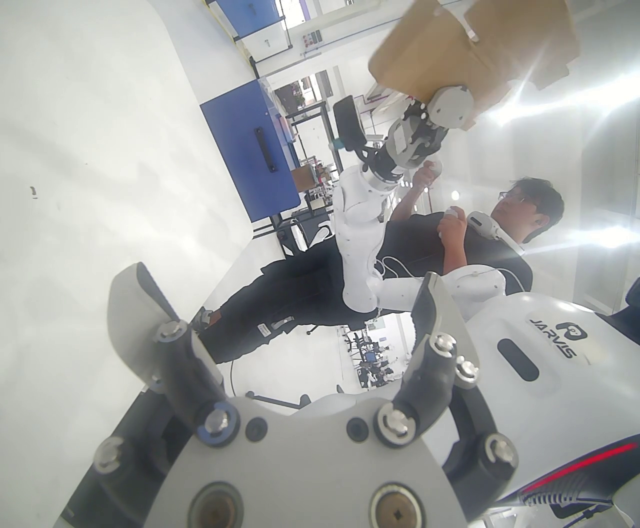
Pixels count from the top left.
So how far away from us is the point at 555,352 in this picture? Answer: 28.5 centimeters
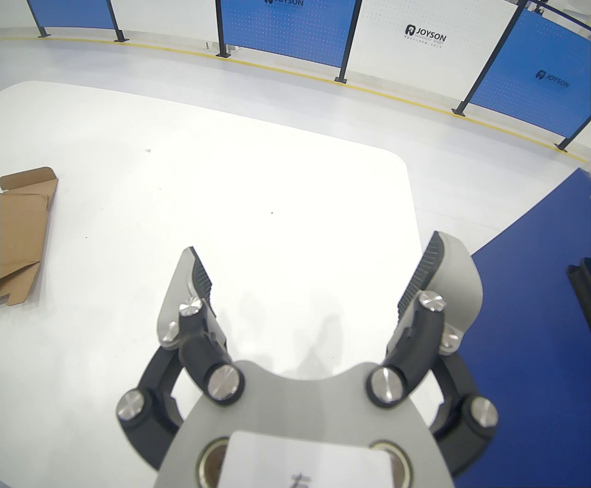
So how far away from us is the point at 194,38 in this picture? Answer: 262.4 centimeters
